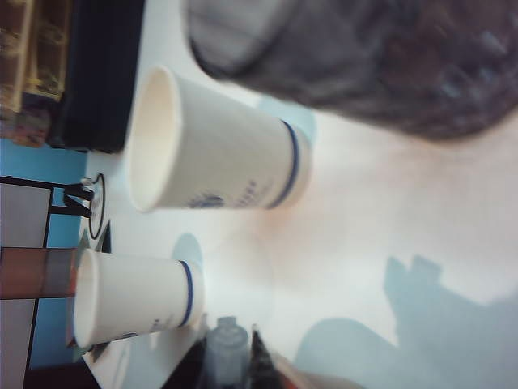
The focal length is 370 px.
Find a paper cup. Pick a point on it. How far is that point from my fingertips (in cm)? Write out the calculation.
Where the fingertips would meet: pixel (229, 336), depth ~ 9.6 cm
Paper cup: pixel (204, 150), depth ~ 16.4 cm
Forward = object depth - fingertip depth = 16.4 - 9.6 = 6.8 cm
Right of the fingertips ~ -1.8 cm
Down from the fingertips ~ -5.6 cm
Distance = sqrt(forward**2 + right**2 + down**2) = sqrt(6.8**2 + (-1.8)**2 + (-5.6)**2) = 9.0 cm
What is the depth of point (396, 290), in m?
0.159
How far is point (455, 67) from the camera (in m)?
0.101
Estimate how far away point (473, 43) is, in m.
0.097
